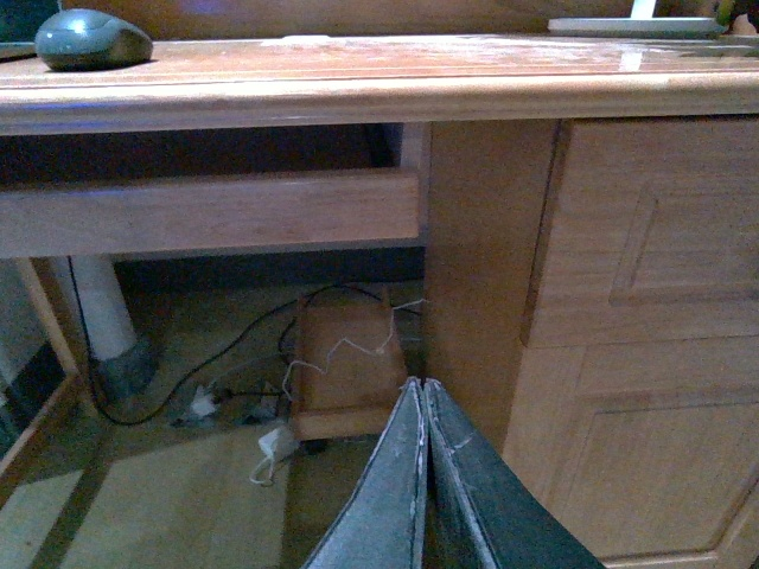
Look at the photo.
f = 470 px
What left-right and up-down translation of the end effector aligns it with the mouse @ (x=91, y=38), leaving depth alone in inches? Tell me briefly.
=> Approximately 8.7 in left and 2.3 in up.
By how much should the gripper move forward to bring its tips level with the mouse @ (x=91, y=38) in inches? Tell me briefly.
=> Approximately 12.4 in.
